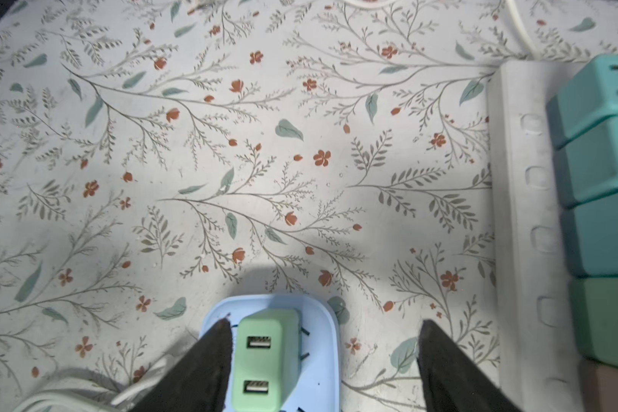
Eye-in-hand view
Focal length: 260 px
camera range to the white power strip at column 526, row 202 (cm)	18.1
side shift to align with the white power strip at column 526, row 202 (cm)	14.5 right
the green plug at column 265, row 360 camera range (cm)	12.7
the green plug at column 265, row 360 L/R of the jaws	left
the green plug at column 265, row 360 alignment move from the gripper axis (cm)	2.9 left, then 4.1 down
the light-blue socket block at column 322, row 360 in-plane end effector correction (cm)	0.0 left, then 8.1 down
